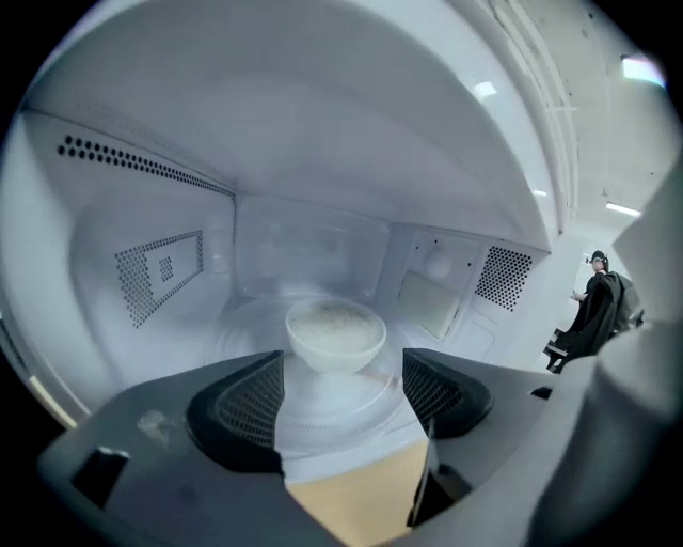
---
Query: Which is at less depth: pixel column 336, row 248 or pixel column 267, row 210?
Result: It looks like pixel column 267, row 210 is nearer.
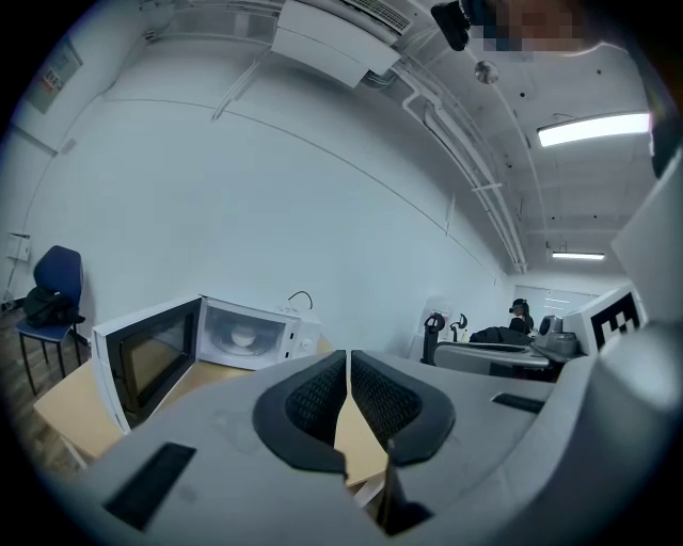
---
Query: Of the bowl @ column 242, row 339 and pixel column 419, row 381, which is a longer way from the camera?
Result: The bowl @ column 242, row 339 is the more distant one.
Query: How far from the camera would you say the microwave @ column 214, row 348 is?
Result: Looks like 43.9 cm.
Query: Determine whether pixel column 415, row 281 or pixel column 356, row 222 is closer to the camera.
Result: That would be pixel column 356, row 222.
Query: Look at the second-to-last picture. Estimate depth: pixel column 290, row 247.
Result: I'd estimate 25.5 cm.
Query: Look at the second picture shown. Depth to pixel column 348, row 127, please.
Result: It's about 114.2 cm away.
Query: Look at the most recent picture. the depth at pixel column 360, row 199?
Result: Its depth is about 123.3 cm.
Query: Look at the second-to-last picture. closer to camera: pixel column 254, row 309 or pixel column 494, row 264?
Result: Pretty sure it's pixel column 494, row 264.
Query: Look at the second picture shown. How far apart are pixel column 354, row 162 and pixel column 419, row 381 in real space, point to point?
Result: Somewhere around 148.1 cm.
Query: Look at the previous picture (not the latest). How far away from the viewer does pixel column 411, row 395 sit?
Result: 7.1 cm.
